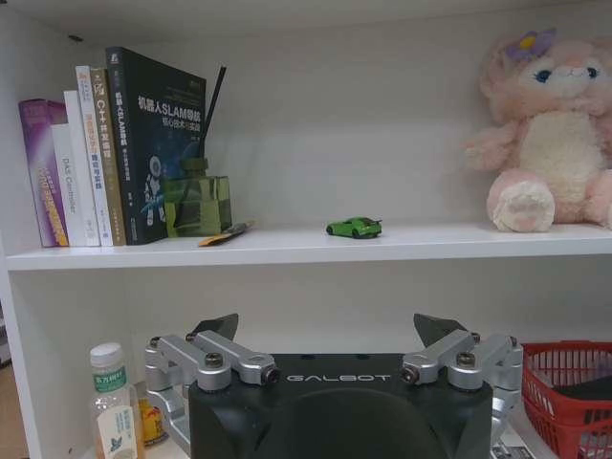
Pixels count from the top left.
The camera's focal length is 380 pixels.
Does pixel (312,116) or the tiny green toy car at (355,227) sit farther from the camera?
pixel (312,116)
Pixel (256,262) further away than pixel (226,127)?
Nope.
Which of pixel (526,179) and pixel (82,46) is at the greater distance from the camera?
pixel (82,46)
When you look at this photo, can you tell me which of the two, pixel (187,320) or pixel (74,36), is positioned farther away from the camera that took it?
pixel (187,320)
How far apart are the tiny green toy car at (355,227) and pixel (312,116) in real space, point to point? Use centimetres.
26.4
